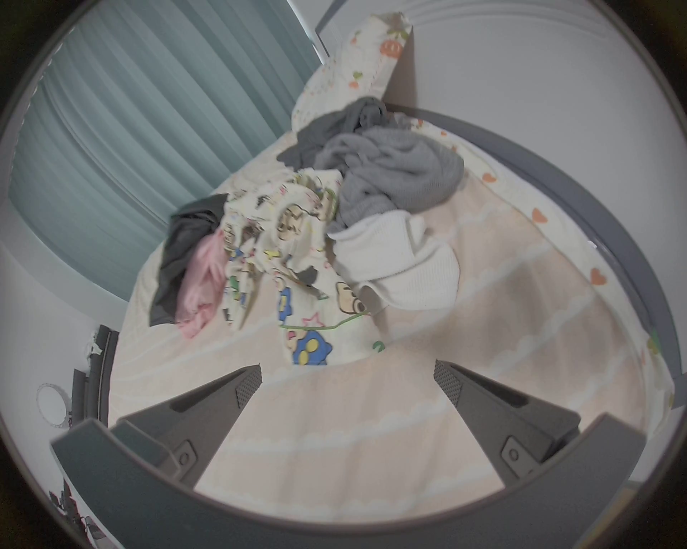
What depth does the camera see the spot at 275,376 at?
195 millimetres
Which sits closer to the camera, the spot at 322,128 or the spot at 458,159, in this frame?
the spot at 458,159
Identify whichever of the spot at 190,164 and the spot at 396,257 lies farther from the camera.
the spot at 190,164
What distance is the spot at 296,420 from the camera at?
160 millimetres
Does the spot at 287,303 fall at a range of less than 110 millimetres from the camera?
no
What's the distance between the spot at 190,164 and the spot at 458,159?
1580 millimetres
What distance is there between the spot at 275,376 and the spot at 296,420?
57 millimetres
